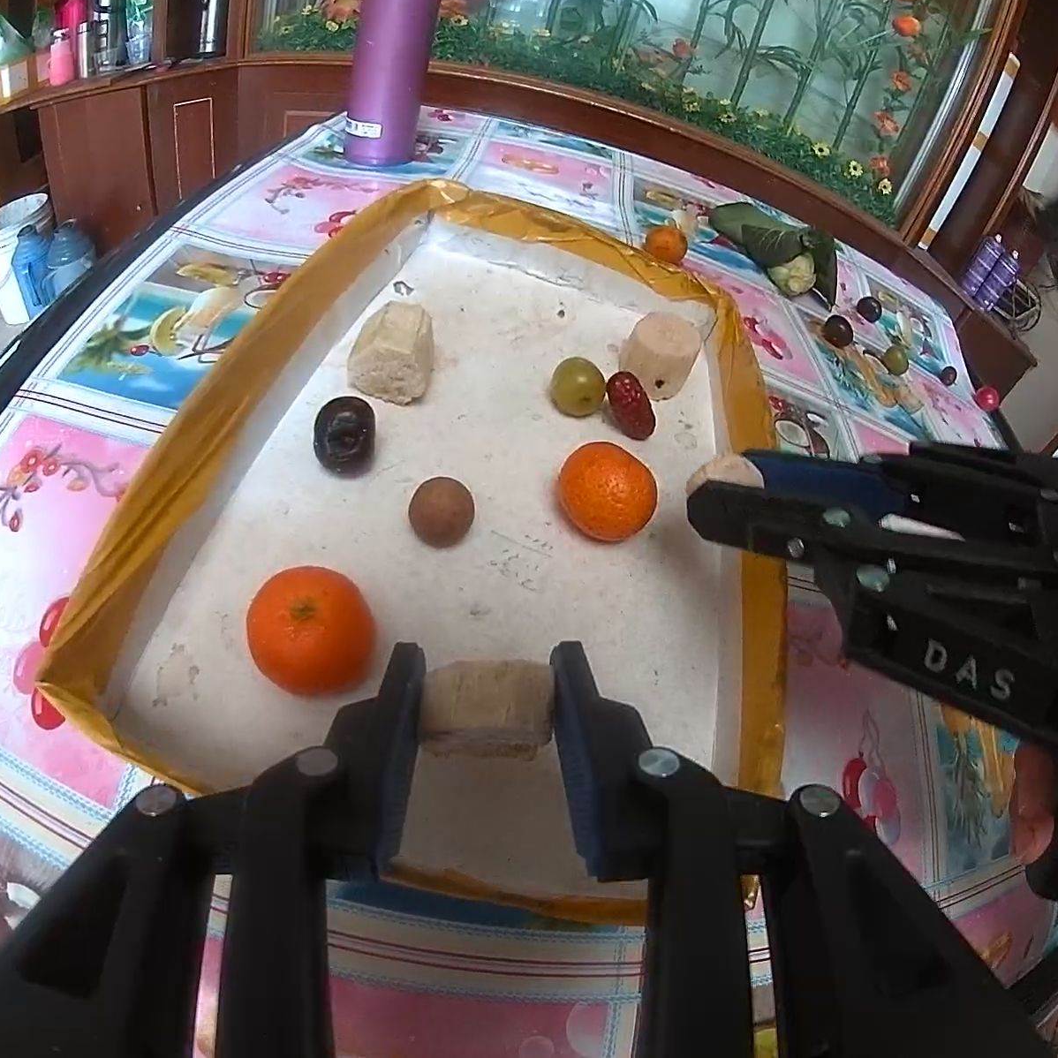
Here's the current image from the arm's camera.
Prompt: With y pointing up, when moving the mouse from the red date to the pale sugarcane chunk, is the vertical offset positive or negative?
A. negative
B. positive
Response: A.

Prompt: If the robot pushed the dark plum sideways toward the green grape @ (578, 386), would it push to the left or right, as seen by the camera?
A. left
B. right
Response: B.

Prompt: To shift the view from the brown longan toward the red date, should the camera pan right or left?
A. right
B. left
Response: A.

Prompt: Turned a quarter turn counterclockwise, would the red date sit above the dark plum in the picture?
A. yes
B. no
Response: A.

